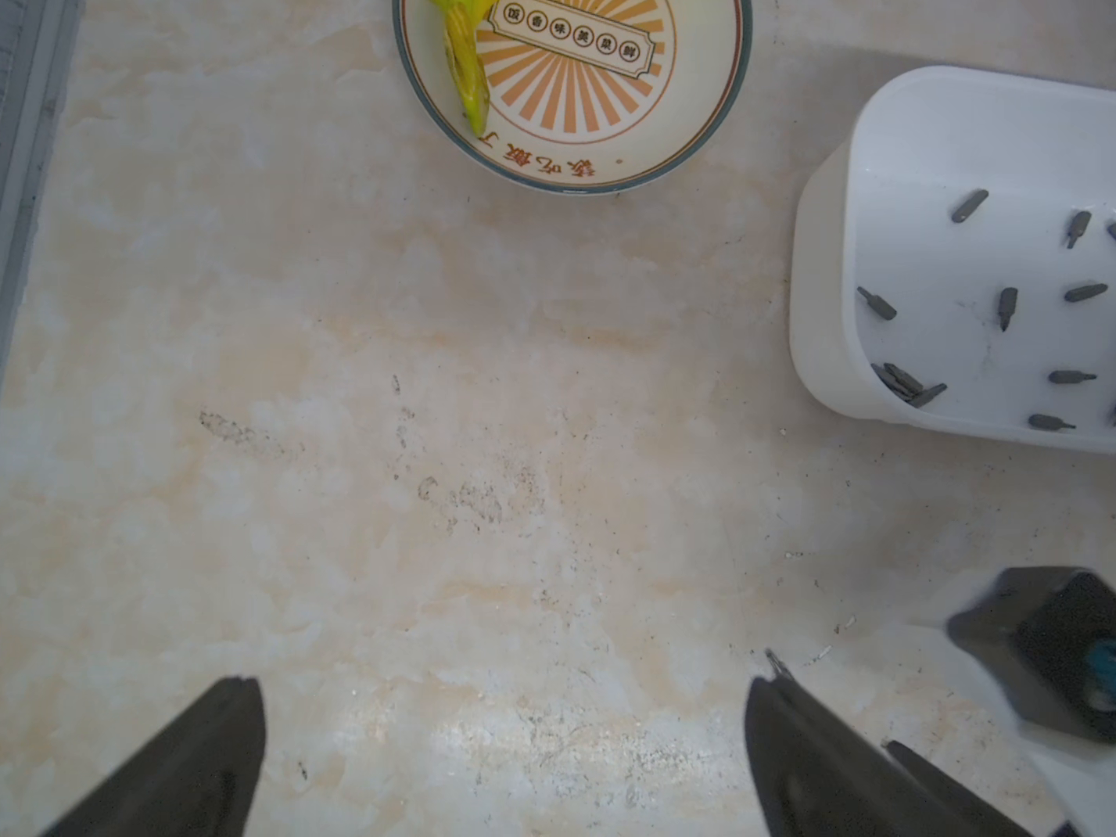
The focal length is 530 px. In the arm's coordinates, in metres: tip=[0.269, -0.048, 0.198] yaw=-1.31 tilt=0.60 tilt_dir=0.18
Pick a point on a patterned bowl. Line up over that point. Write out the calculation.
Patterned bowl: at (613, 59)
Going straight down, the gripper lands at: (460, 531)
Error right in the picture: about 0.088 m
Error up in the picture: about 0.251 m
Picture right, in the arm's axes = (cos(yaw), sin(yaw)) = (cos(-1.31), sin(-1.31)) = (0.258, -0.966)
Picture up, in the arm's axes = (-sin(yaw), cos(yaw)) = (0.966, 0.258)
Move = error right * picture right + error up * picture up = 0.088 * (0.258, -0.966) + 0.251 * (0.966, 0.258) = (0.265, -0.020) m
Goal = tip + move = (0.269, -0.048) + (0.265, -0.020) = (0.534, -0.068) m
Distance to move = sqrt(0.265^2 + (-0.020)^2) = 0.266 m
Lined up before moving (within 0.02 m)? 0.266 >= 0.02, so no
